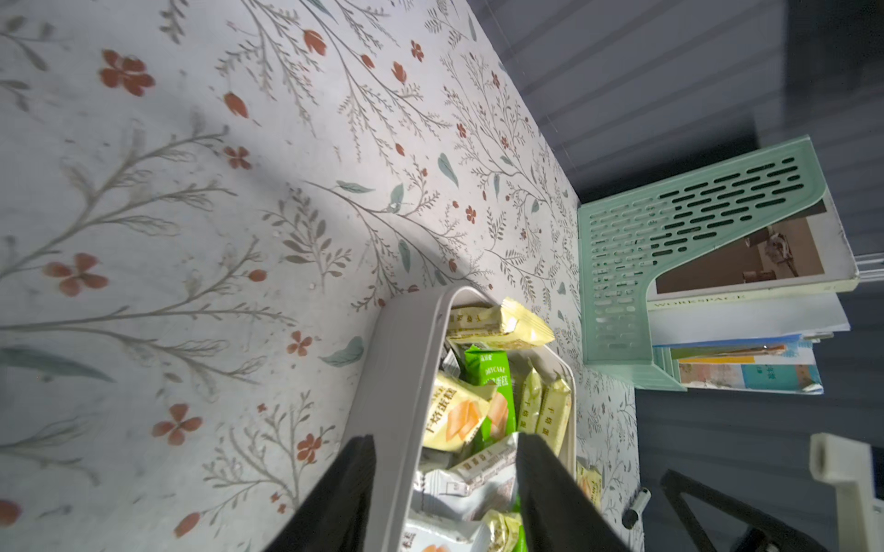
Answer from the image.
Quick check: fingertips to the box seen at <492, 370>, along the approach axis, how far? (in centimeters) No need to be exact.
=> 12 cm along the approach axis.
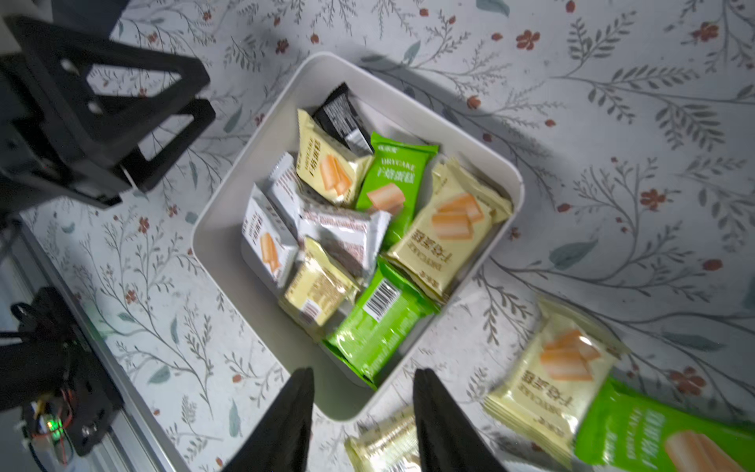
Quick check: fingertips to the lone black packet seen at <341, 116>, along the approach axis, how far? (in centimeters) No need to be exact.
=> 19 cm along the approach axis.
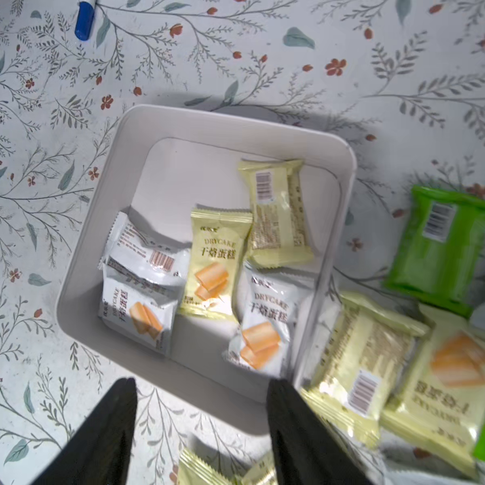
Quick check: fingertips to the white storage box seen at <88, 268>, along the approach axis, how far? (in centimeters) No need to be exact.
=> 14 cm along the approach axis.
